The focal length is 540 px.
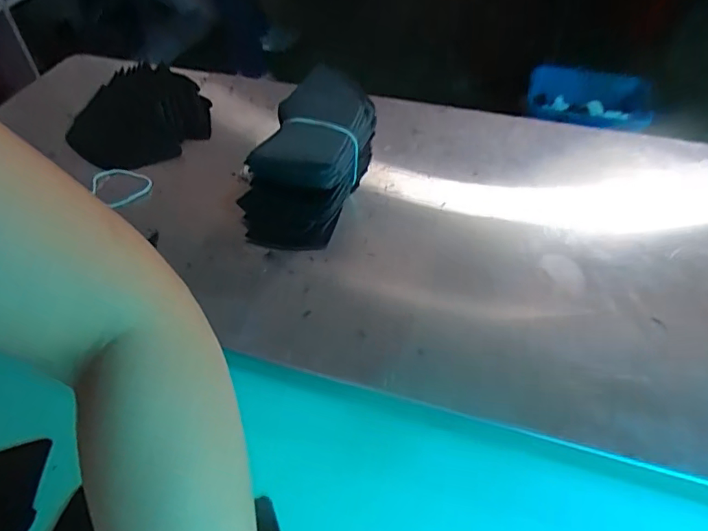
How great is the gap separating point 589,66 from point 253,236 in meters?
1.635

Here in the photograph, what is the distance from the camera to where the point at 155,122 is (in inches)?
21.94

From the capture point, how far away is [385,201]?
577mm

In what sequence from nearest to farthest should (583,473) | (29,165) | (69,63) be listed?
(29,165) → (583,473) → (69,63)

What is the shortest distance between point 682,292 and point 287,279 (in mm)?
301

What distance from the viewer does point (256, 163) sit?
0.427 meters

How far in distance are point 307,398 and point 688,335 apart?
27.9cm

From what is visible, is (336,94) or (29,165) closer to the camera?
(29,165)

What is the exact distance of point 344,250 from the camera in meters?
0.450

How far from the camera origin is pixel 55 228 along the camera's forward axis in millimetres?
250

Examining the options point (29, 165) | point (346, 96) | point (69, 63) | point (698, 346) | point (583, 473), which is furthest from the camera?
point (69, 63)

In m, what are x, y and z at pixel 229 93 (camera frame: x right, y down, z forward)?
(-0.141, -0.194, 0.611)

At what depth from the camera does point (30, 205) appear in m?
0.249

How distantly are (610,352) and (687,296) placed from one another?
3.25 inches

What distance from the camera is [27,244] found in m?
0.251

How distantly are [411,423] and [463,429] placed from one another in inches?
1.35

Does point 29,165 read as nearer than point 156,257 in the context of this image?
Yes

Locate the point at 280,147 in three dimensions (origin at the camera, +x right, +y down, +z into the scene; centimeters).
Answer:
(-5.9, -9.4, 43.2)

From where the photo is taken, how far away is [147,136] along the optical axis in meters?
0.554

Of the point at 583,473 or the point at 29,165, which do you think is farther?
the point at 583,473

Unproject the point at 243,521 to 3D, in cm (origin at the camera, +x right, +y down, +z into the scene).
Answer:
(-4.9, 11.4, 24.0)

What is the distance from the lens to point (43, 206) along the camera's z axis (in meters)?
0.249

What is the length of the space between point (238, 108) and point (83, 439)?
43.1 cm
